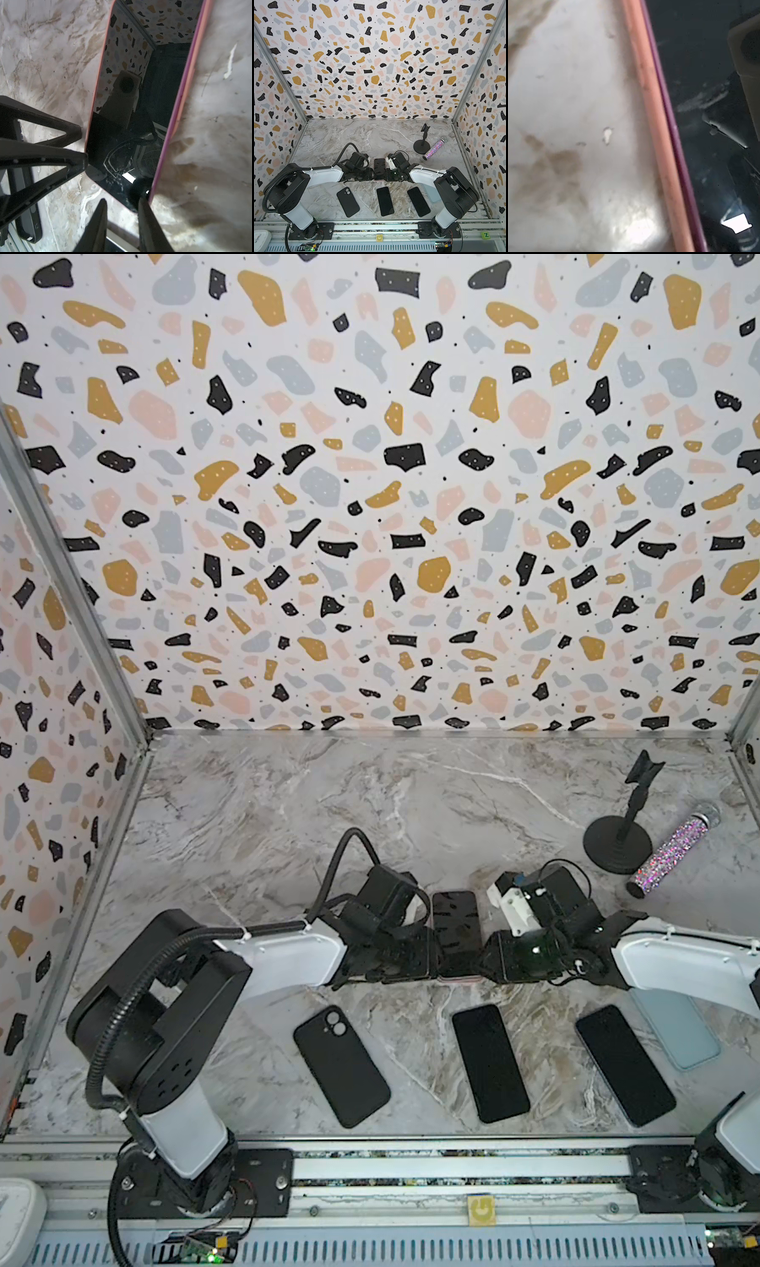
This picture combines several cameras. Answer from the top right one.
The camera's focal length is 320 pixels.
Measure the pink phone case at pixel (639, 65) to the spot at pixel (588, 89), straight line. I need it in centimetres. ~1.5cm
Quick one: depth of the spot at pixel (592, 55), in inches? ~3.5in
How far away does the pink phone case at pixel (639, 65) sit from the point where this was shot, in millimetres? ~93mm
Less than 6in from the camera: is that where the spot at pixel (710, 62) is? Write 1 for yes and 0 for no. 1
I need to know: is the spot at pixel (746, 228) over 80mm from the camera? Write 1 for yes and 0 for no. 1
